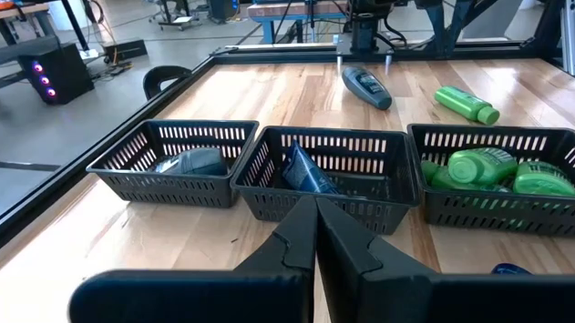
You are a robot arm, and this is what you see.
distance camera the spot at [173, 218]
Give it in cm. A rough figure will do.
31
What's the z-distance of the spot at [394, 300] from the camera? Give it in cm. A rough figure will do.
4
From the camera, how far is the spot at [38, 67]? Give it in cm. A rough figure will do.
305
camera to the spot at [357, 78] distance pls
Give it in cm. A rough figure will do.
51
